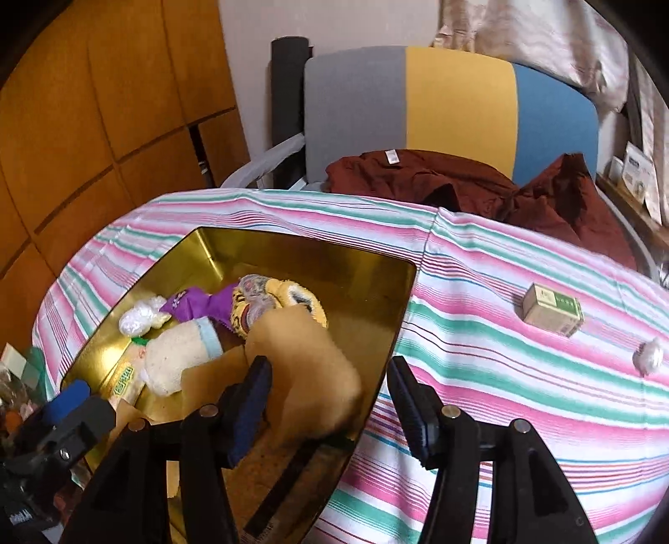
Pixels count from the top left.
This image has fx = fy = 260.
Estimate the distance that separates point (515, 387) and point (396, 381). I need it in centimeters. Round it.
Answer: Close to 14 cm.
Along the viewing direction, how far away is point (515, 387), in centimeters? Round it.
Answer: Depth: 16 cm.
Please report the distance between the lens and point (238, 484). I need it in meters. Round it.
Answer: Roughly 0.12 m.
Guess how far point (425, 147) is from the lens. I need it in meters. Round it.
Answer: Roughly 0.70 m.
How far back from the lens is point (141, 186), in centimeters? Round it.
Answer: Around 71 cm.
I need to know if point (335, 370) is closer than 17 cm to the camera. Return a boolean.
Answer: True
